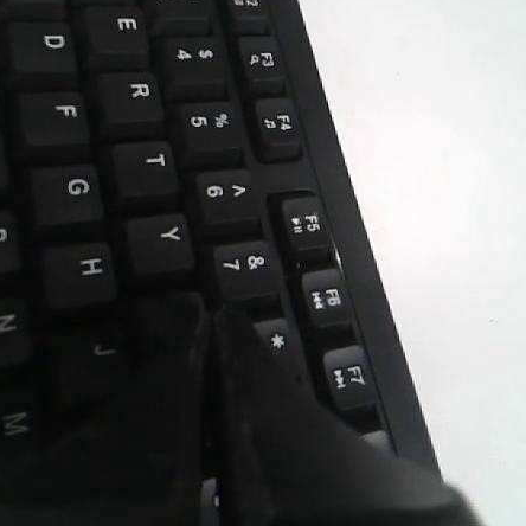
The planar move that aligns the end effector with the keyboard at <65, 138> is 1.3 inches to the left and 1.7 inches up.
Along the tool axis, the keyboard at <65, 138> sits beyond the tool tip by 1.2 inches.
